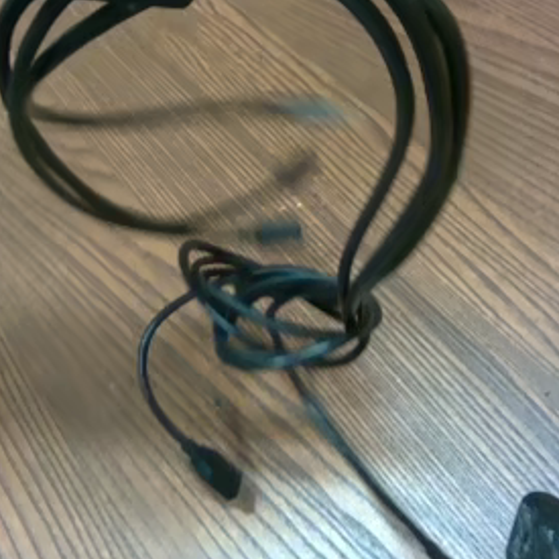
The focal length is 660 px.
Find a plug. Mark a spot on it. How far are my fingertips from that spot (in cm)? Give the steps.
Where the fingertips would meet: pixel (190, 523), depth ≈ 9.5 cm
Plug: pixel (218, 470), depth ≈ 34.8 cm
Ahead = object depth − fingertip depth = 34.8 − 9.5 = 25.3 cm
Right of the fingertips ≈ 1.4 cm
Down from the fingertips ≈ 6.5 cm
Total distance = √(ahead² + right² + down²) = √(25.3² + 1.4² + 6.5²) = 26.2 cm
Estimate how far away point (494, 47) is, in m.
0.449
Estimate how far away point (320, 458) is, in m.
0.341
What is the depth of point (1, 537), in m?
0.357
